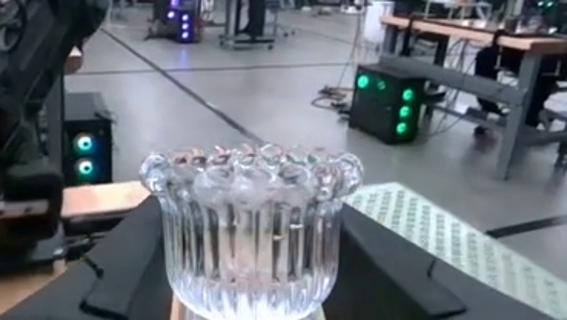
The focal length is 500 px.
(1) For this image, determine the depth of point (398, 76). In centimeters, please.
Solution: From the lens, point (398, 76) is about 361 centimeters away.
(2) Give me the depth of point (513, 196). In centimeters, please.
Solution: Measured from the camera, point (513, 196) is 311 centimeters away.
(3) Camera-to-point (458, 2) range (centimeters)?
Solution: The depth of point (458, 2) is 363 centimeters.
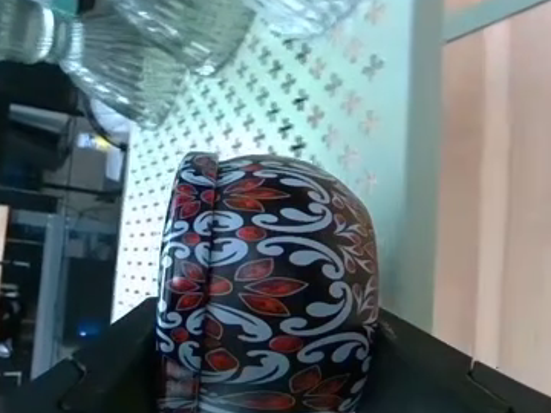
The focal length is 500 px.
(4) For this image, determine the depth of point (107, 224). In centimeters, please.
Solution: From the lens, point (107, 224) is about 320 centimeters away.
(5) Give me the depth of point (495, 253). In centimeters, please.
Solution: Measured from the camera, point (495, 253) is 26 centimeters away.
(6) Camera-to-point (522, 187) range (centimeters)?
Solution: The depth of point (522, 187) is 25 centimeters.
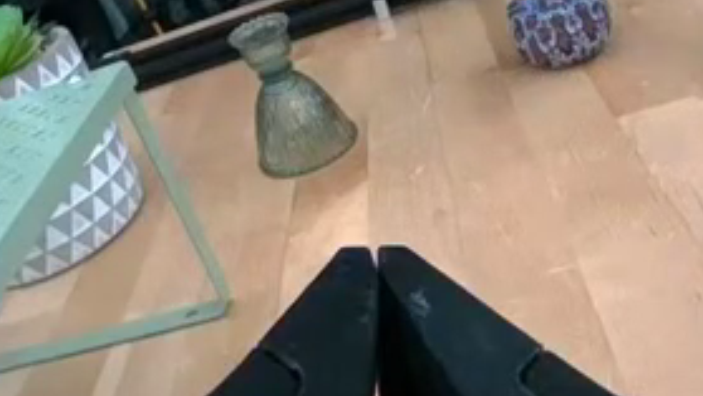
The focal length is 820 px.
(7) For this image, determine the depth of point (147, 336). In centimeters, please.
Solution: From the lens, point (147, 336) is about 43 centimeters away.
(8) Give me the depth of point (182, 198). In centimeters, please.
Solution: Measured from the camera, point (182, 198) is 40 centimeters away.
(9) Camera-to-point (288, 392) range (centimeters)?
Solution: The depth of point (288, 392) is 7 centimeters.
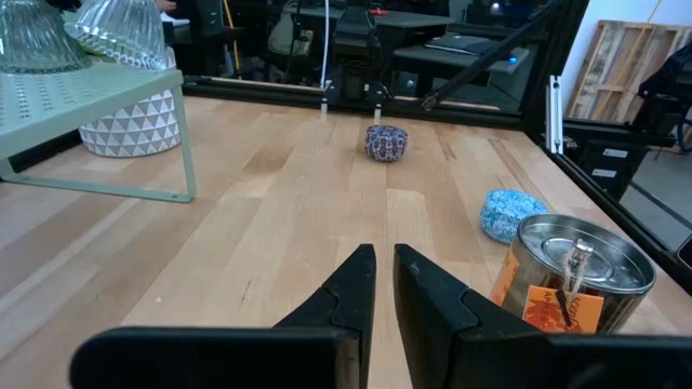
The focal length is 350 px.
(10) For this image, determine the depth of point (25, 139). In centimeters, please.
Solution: From the lens, point (25, 139) is about 19 centimeters away.
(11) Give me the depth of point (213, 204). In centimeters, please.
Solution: Measured from the camera, point (213, 204) is 39 centimeters away.
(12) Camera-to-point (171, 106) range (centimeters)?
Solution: The depth of point (171, 106) is 48 centimeters.
